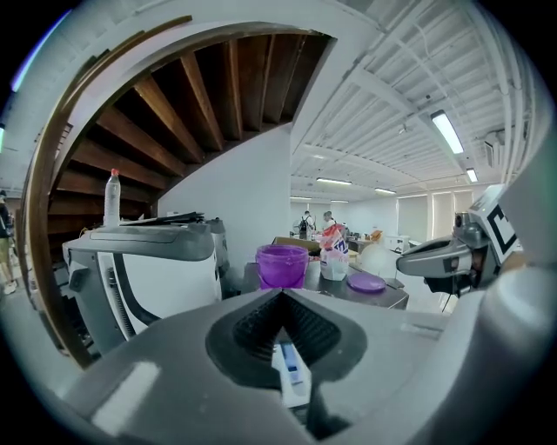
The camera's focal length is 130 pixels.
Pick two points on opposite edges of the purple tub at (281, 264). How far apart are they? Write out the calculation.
Real size ≈ 14.1 cm
Opposite edges: (258, 266), (306, 266)
Size in the image = 306 − 258 = 48 px
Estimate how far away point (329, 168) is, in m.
3.214
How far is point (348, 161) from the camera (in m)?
2.455
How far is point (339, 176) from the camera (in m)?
3.622
